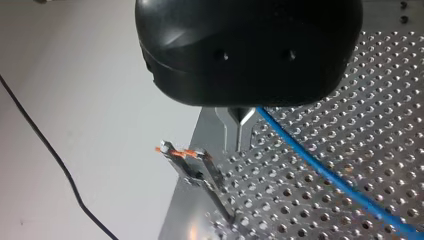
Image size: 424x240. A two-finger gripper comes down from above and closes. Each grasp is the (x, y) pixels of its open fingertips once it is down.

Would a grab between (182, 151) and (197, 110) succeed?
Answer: No

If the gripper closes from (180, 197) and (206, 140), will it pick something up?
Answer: Yes

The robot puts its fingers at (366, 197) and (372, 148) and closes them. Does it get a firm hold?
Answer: No

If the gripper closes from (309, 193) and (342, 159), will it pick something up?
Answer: Yes

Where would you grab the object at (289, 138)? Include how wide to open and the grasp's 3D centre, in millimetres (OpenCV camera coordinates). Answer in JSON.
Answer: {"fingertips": [[317, 187], [337, 167]], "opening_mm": 33, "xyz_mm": [122, 52, 332]}

